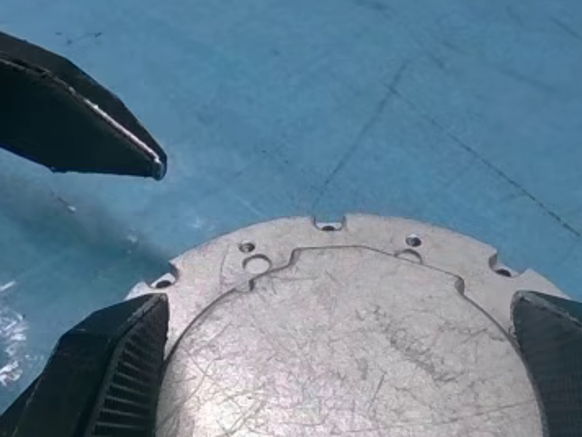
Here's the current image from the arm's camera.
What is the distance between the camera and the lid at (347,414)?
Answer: 9.0 centimeters
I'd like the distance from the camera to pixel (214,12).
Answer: 24.8 centimeters
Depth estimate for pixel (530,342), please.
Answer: 10.0 centimeters
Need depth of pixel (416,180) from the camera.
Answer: 18.4 centimeters
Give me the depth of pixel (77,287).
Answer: 15.5 centimeters
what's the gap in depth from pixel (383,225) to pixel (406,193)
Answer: 5.5 centimeters
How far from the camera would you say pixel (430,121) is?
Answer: 20.2 centimeters
